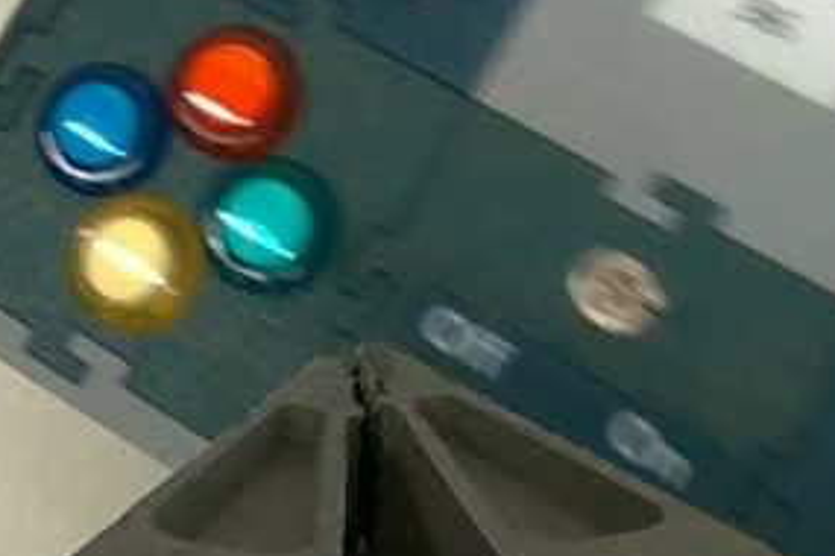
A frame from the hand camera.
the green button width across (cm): 2.7
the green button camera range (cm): 27.9
